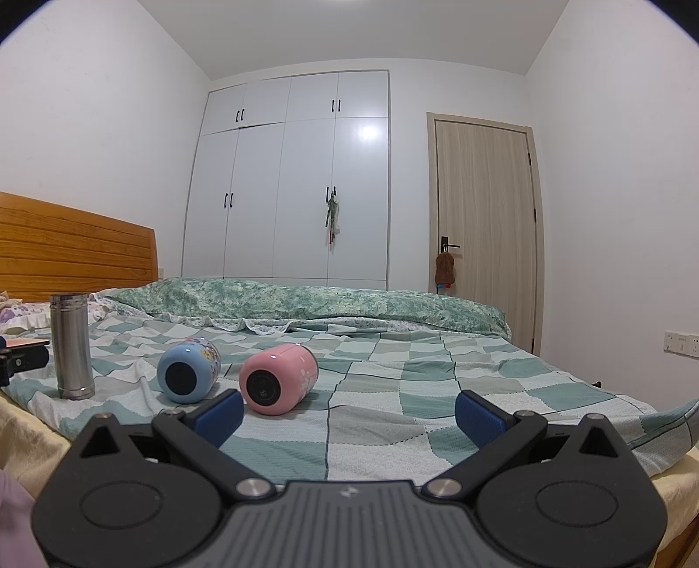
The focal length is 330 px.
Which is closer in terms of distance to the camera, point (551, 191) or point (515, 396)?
point (515, 396)

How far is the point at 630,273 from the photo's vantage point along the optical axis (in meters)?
1.215

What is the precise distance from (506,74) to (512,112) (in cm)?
48.7

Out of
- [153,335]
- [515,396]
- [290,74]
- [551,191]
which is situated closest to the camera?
[515,396]

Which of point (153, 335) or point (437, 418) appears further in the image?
point (153, 335)

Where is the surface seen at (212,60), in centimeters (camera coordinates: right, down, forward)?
(-130.2, -236.5, 212.1)

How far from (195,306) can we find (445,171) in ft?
6.608

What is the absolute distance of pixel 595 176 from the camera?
1443 mm

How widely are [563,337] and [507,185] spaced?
1.250 meters

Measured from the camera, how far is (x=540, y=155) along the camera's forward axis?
7.089 ft

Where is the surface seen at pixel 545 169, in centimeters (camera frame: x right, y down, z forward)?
(157.3, -117.6, 211.0)

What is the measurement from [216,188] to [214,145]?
1.465 ft

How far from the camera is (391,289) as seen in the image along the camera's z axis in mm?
2347

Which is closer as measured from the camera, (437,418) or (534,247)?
(437,418)

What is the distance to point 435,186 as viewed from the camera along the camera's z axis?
89.74 inches

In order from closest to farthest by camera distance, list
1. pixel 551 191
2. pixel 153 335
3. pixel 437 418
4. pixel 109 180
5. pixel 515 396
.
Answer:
1. pixel 437 418
2. pixel 515 396
3. pixel 153 335
4. pixel 109 180
5. pixel 551 191

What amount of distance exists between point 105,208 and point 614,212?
306.7 cm

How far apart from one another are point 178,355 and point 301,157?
238.8 cm

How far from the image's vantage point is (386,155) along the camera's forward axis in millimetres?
2304

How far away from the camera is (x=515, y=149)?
2.191 metres

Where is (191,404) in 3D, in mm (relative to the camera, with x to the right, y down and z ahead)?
(-215, 121, 386)

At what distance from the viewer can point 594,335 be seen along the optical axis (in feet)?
5.135

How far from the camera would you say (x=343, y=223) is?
2.361 meters
